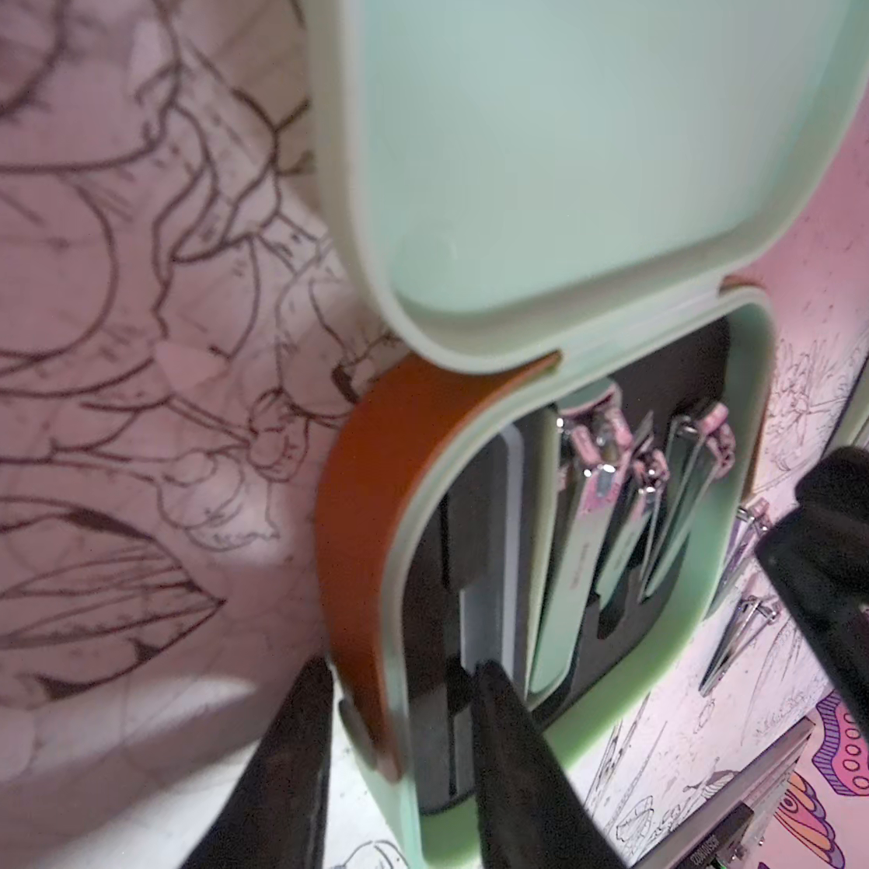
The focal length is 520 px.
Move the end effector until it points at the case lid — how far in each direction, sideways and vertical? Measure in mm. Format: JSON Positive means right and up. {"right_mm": 20, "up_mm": 88}
